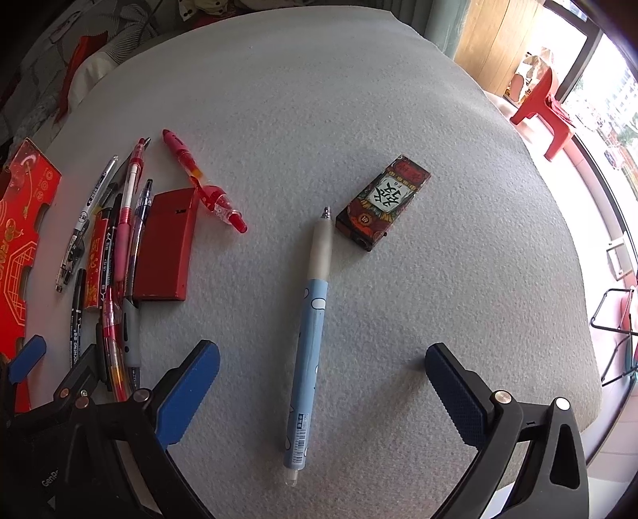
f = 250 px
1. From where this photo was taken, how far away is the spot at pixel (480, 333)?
approx. 0.108 meters
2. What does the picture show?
A wide-angle view from above a light grey surface with several pens and small boxes on it, and dark gripper jaws reaching in from the lower edge.
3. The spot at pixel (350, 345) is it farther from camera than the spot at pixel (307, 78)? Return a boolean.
false
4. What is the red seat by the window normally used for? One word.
Sitting
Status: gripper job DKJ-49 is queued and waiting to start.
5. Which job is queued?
Job DKJ-49
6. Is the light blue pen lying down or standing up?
It is lying down on the grey surface.
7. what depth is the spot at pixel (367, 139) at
approx. 0.146 meters
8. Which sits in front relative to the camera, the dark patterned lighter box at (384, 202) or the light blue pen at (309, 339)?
the light blue pen
